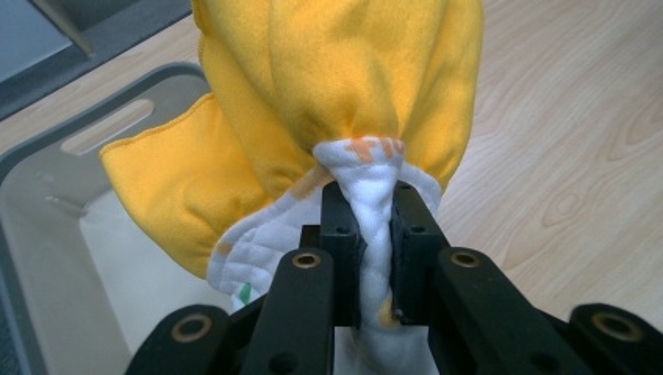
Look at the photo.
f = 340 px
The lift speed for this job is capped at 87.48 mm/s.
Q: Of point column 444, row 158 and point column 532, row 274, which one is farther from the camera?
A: Point column 532, row 274.
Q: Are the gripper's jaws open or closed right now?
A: Closed on the fabric
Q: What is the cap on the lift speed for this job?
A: The lift speed is capped at 87.48 mm/s.
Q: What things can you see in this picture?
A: A black gripper, a yellow and white piece of fabric, a pale bin with a grey rim, and a light wood-look surface.
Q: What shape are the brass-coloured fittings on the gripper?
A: Round rings
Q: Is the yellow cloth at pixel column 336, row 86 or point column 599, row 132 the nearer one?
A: The yellow cloth at pixel column 336, row 86.
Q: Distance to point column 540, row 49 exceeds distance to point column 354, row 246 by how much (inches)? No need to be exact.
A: 12 inches.
